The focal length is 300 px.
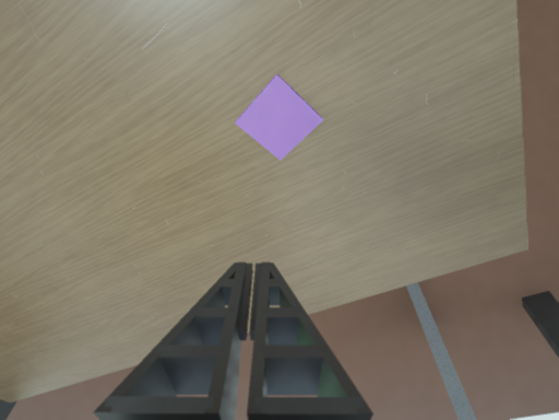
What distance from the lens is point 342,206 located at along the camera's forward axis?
0.335 m

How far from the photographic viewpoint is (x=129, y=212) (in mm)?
342

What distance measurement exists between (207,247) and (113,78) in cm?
20.7

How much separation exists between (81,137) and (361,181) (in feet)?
0.902

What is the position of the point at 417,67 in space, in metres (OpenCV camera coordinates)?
(0.111, -0.115, 0.244)

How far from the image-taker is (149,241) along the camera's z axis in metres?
0.370

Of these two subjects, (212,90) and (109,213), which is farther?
(109,213)

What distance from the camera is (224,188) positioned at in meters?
0.320

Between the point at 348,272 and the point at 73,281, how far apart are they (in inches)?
14.97

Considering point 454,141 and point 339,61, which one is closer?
point 339,61

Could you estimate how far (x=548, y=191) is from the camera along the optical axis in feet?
4.433

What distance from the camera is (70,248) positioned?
1.243 ft

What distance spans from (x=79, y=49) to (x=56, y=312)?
41.3cm

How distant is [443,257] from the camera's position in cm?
38.9

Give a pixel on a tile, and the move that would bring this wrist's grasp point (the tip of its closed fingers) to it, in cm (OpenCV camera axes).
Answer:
(278, 118), offset (0.9, -10.2, 15.2)

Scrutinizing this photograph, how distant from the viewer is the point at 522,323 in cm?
204.9

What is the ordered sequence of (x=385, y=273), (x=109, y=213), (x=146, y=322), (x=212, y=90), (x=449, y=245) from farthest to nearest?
(x=146, y=322) > (x=385, y=273) > (x=449, y=245) > (x=109, y=213) > (x=212, y=90)

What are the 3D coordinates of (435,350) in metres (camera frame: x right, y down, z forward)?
(0.744, 0.671, 1.448)
